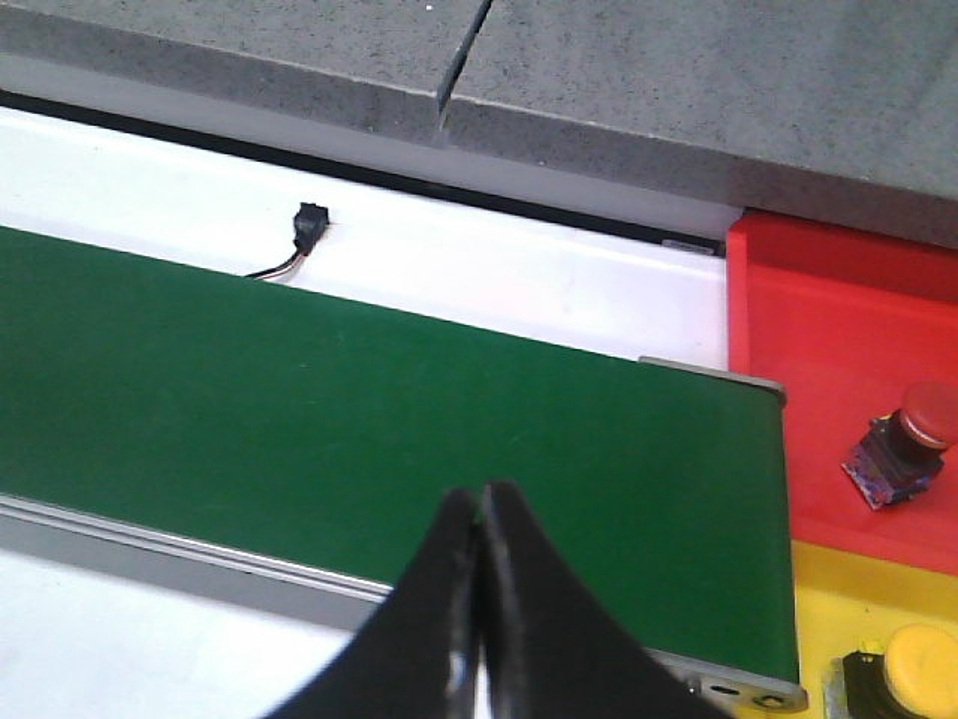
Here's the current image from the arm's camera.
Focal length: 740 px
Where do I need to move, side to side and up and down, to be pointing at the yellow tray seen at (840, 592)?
The end effector points straight at the yellow tray seen at (840, 592) after shifting 18.8 cm to the right and 19.0 cm down.

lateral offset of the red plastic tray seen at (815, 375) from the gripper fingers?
Relative to the jaws, the side-to-side position of the red plastic tray seen at (815, 375) is 21.8 cm to the right.

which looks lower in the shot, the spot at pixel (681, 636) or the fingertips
In the shot, the spot at pixel (681, 636) appears lower than the fingertips.

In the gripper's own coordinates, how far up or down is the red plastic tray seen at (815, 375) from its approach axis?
The up/down offset of the red plastic tray seen at (815, 375) from the tool axis, in the tool frame, is 12.1 cm down.

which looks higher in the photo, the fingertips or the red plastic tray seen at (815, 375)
In the photo, the red plastic tray seen at (815, 375) appears higher than the fingertips.

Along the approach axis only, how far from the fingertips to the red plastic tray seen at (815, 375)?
The red plastic tray seen at (815, 375) lies ahead of the gripper tips, along the gripper axis, by 35.2 cm.

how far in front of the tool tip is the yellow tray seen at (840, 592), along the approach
The approach-axis offset between the TCP and the yellow tray seen at (840, 592) is 22.4 cm.

